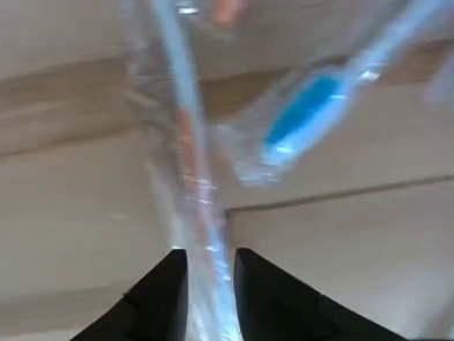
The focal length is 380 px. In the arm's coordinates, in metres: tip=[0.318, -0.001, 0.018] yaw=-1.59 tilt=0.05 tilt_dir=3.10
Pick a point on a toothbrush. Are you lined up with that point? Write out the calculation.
Toothbrush: at (191, 173)
Spot straight below the gripper: (213, 229)
Offset right in the image ≈ -0.008 m
Offset up in the image ≈ 0.021 m
Image right, in the arm's axes = (cos(yaw), sin(yaw)) = (cos(-1.59), sin(-1.59)) = (-0.019, -1.000)
Image up, in the arm's axes = (-sin(yaw), cos(yaw)) = (1.000, -0.019)
Move = offset right × image right + offset up × image up = -0.008 × (-0.019, -1.000) + 0.021 × (1.000, -0.019) = (0.021, 0.008) m
Target = tip + move = (0.318, -0.001) + (0.021, 0.008) = (0.339, 0.007) m
Distance to move = √(0.021² + 0.008²) = 0.022 m
Lined up (within 0.02 m)? 0.022 ≥ 0.02, so no
